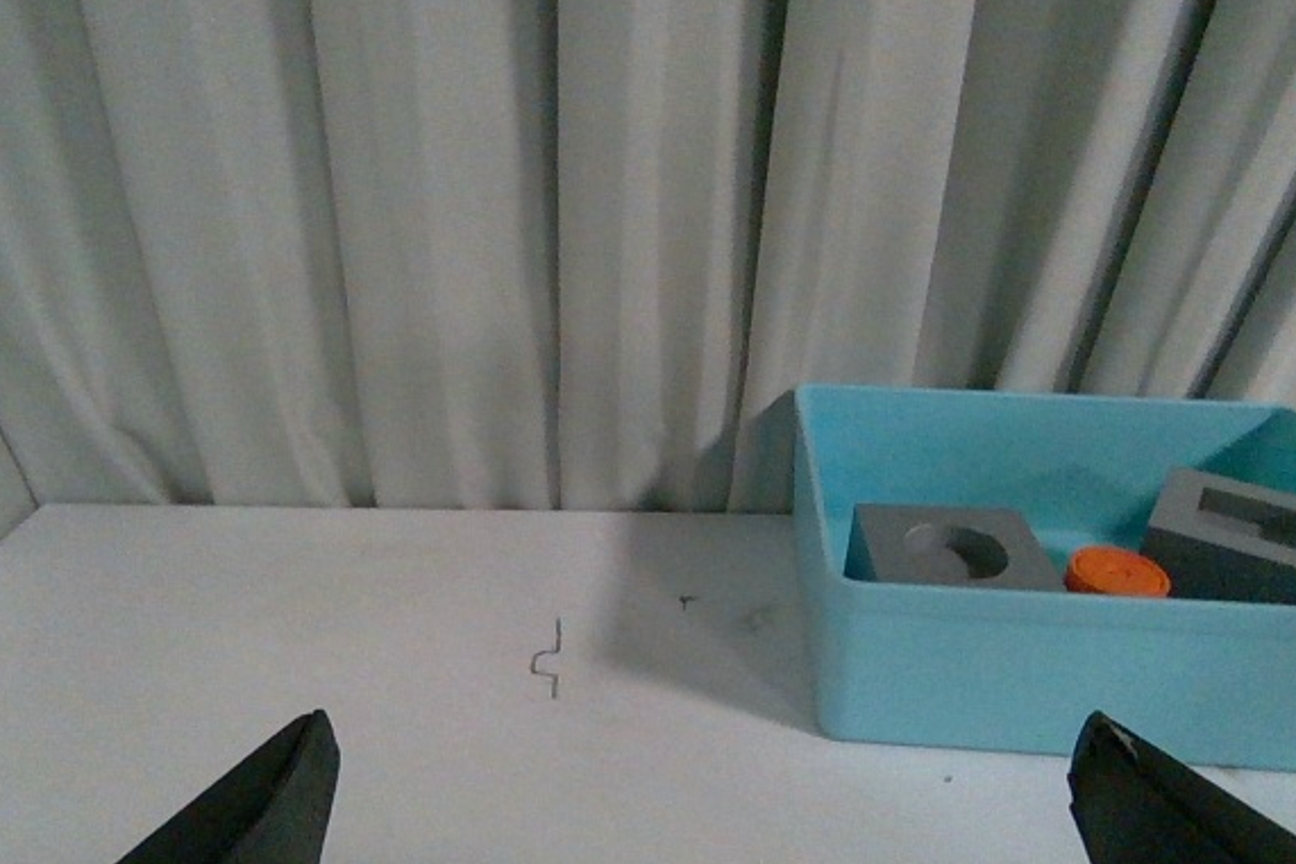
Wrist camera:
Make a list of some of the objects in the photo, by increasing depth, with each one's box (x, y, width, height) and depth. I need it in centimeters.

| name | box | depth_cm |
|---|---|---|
| orange cylinder | [1064, 544, 107, 52] | 47.7 |
| gray block | [847, 503, 217, 89] | 48.0 |

